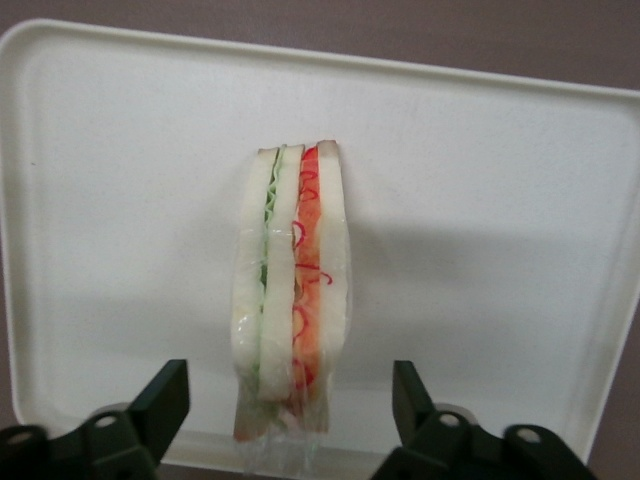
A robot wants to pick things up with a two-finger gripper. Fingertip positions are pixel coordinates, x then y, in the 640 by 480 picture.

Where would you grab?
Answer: [[215, 292], [371, 293]]

